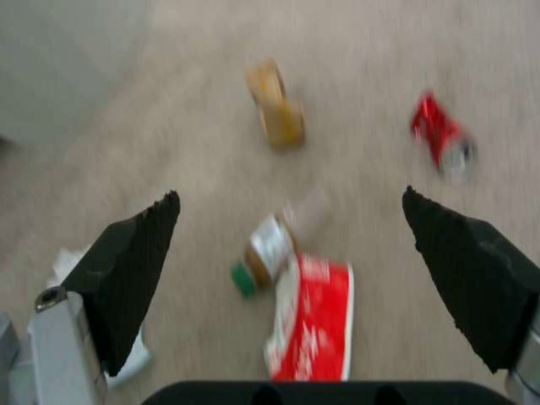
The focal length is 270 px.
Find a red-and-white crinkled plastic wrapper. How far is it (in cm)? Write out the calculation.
Position in the image: (308, 346)
Edges: (275, 316), (352, 321)
Apparent size = √((352 − 275)² + (321 − 316)²) = 77 px
Physical size ≈ 9.4 cm
Depth = focal length × physical size ÷ apparent size = 270 × 9.4 ÷ 77 = 33.0 cm
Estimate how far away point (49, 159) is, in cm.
71.1
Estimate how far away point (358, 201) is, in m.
0.443
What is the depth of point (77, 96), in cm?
88.5
